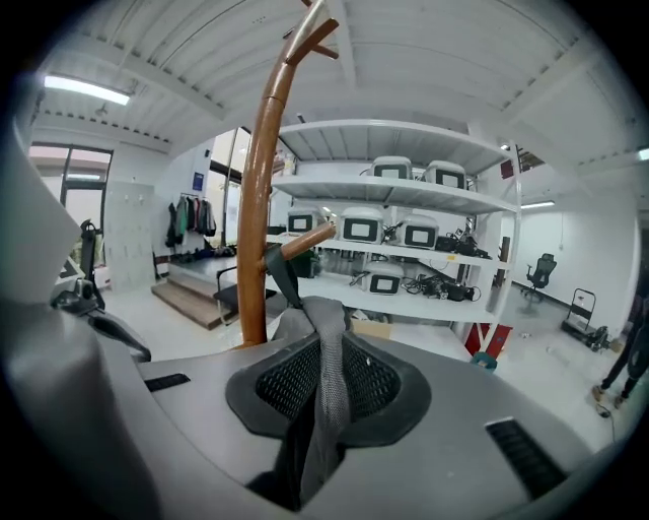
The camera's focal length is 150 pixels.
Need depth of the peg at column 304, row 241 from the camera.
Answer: Approximately 158 mm.
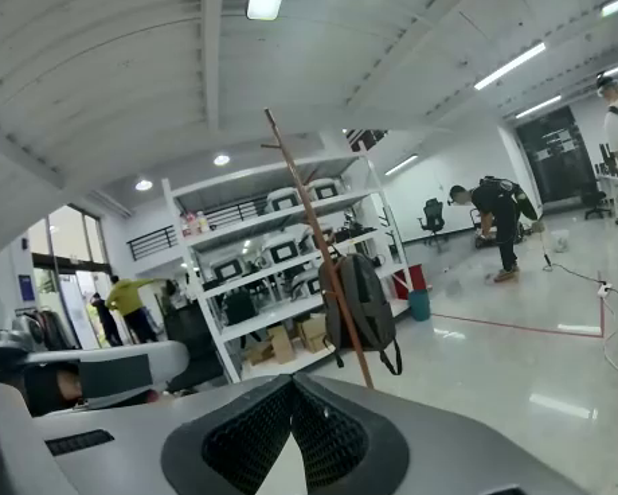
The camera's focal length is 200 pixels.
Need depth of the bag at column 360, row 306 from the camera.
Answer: Approximately 799 mm.
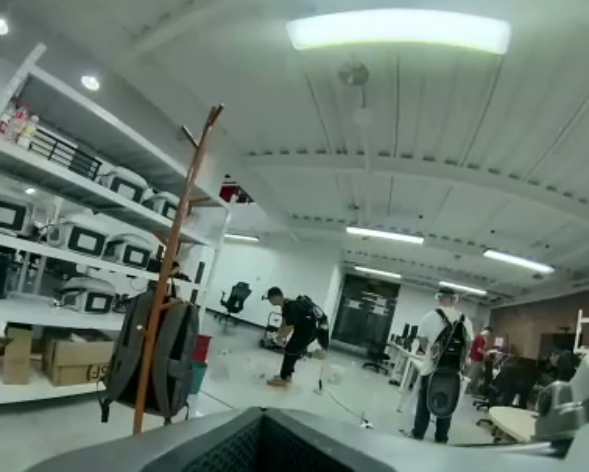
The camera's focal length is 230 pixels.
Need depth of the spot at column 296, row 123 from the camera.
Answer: Approximately 2528 mm.
